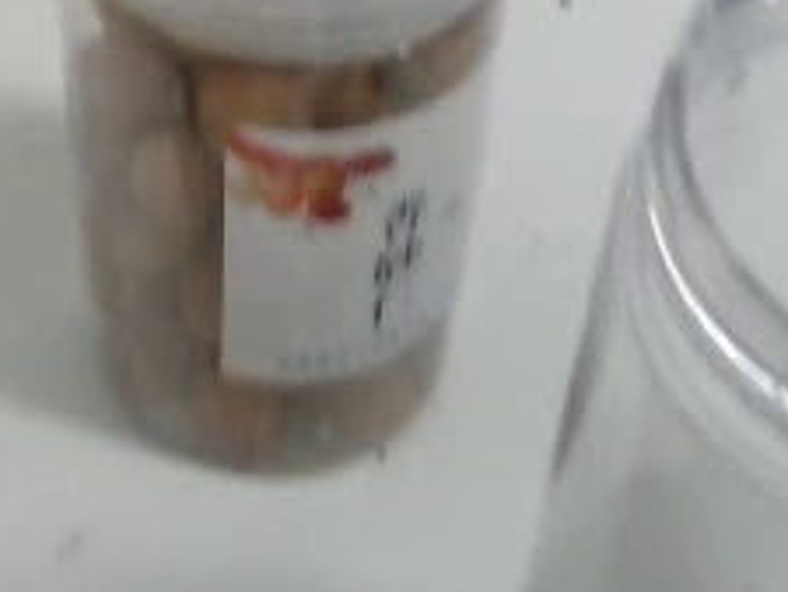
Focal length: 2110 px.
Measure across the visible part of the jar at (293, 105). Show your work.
True size ≈ 6.0 cm
Endpoints: (71, 105), (485, 105)
Size in pixels = 485 − 71 = 414 px
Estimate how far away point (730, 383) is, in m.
0.186
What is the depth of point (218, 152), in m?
0.295
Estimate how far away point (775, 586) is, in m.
0.204
